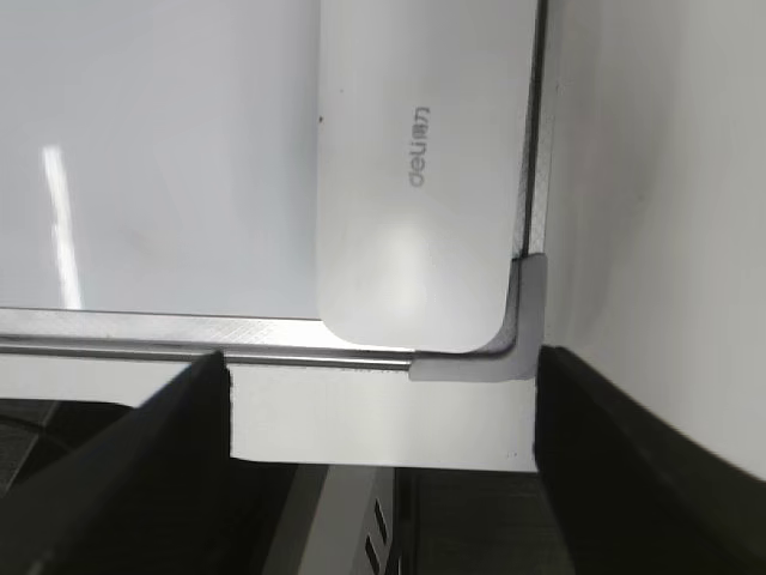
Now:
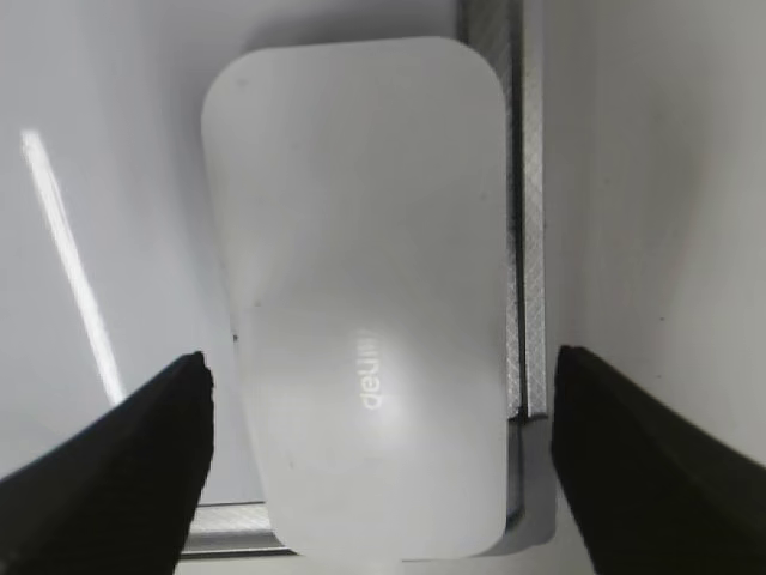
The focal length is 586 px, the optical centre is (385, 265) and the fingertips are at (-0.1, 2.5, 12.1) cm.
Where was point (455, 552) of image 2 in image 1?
[458, 348]
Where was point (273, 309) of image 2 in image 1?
[353, 94]
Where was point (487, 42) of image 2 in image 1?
out of view
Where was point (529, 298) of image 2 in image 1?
[540, 152]
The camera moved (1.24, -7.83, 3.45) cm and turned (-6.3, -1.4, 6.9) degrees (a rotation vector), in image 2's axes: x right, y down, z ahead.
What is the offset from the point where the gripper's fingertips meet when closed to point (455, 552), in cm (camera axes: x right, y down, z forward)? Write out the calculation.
Match in image 1: (458, 348)
Lens distortion: small
Corrected for the turn = (458, 348) rotated by (6.3, 1.4, -6.9) degrees = (477, 273)
Shift in y = 273 - 552 = -279 px
Pixels from centre = 273 - 265 = 8 px
Depth = (focal length × move down - pixels from centre × move ahead) / shift = (586 × (-7.83) - 8 × 3.45) / (-279) = (-4588.38 - 27.6) / (-279) = -4615.98 / (-279) = 16.5 cm
Right of the camera = (x - centre x) × depth / focal length = (455 - 385) × 16.5 / 586 = 2.0 cm
Down from the camera = (y - centre y) × depth / focal length = (552 - 265) × 16.5 / 586 = 8.1 cm
Offset = (right, down, depth) - fingertips = (2.0, 8.1, 16.5) - (-0.1, 2.5, 12.1) = (2.1, 5.6, 4.4) cm
Between the fingers? no
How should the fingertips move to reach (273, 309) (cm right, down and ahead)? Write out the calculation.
Match in image 1: (353, 94)
Lens distortion: small
Corrected for the turn = (353, 94) rotated by (6.3, 1.4, -6.9) degrees = (341, 26)
Shift in y = 26 - 309 = -283 px
Pixels from centre = 26 - 265 = -239 px
Depth = (focal length × move down - pixels from centre × move ahead) / shift = (586 × (-7.83) - (-239) × 3.45) / (-283) = (-4588.38 - (-824.55)) / (-283) = -3763.83 / (-283) = 13.3 cm
Right of the camera = (x - centre x) × depth / focal length = (273 - 385) × 13.3 / 586 = -2.5 cm
Down from the camera = (y - centre y) × depth / focal length = (309 - 265) × 13.3 / 586 = 1.0 cm
Offset = (right, down, depth) - fingertips = (-2.5, 1.0, 13.3) - (-0.1, 2.5, 12.1) = (-2.4, -1.5, 1.2) cm
Between the fingers? no
